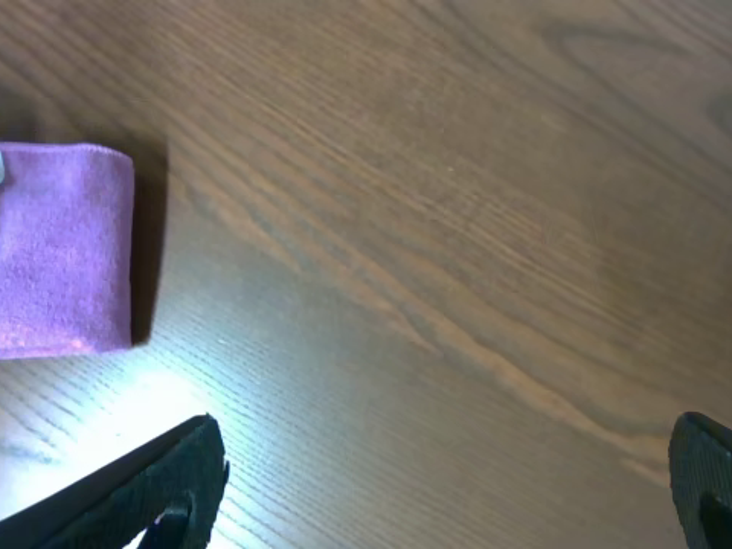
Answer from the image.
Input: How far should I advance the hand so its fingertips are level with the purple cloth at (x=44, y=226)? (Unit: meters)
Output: 0.199
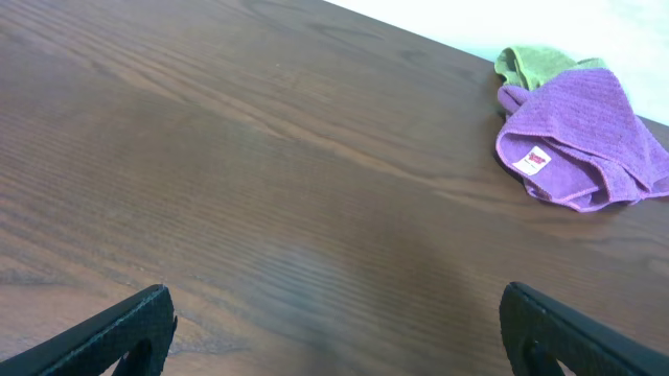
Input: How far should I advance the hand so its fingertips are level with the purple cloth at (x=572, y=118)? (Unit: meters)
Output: 0.280
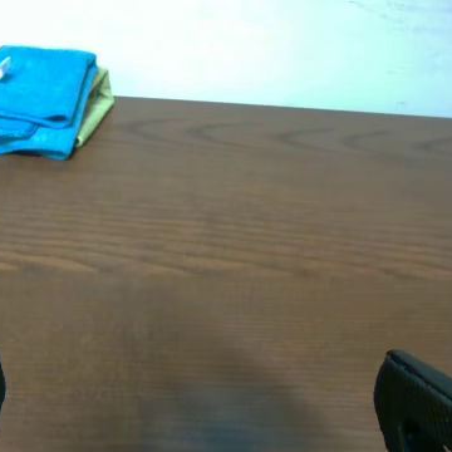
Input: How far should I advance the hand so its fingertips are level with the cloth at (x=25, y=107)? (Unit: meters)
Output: 0.376
